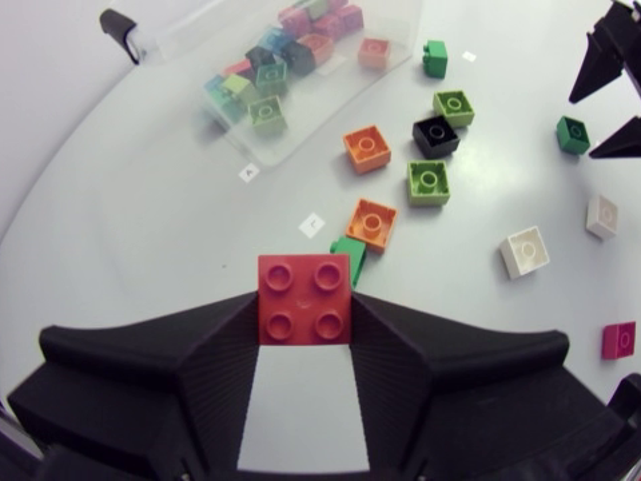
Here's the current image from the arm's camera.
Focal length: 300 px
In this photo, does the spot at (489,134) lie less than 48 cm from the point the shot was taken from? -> Yes.
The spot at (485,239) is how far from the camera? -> 22.3 cm.
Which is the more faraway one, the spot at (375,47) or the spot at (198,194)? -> The spot at (198,194).
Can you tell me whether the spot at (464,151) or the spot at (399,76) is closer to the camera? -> The spot at (464,151).
